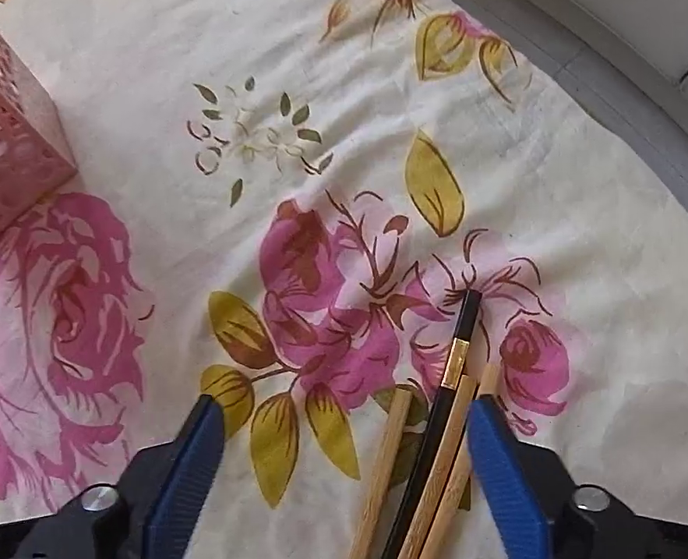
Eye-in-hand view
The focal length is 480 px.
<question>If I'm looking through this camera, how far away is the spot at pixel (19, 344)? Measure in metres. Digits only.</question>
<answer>0.194</answer>
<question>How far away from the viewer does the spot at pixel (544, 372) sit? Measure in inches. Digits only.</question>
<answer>7.3</answer>
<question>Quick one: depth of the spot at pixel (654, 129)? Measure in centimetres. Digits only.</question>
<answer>58.2</answer>
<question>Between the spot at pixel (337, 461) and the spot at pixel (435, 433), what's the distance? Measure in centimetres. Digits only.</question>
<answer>4.0</answer>
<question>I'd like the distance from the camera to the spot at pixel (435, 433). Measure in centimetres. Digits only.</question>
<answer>17.8</answer>
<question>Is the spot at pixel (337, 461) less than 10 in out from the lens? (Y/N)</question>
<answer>Y</answer>
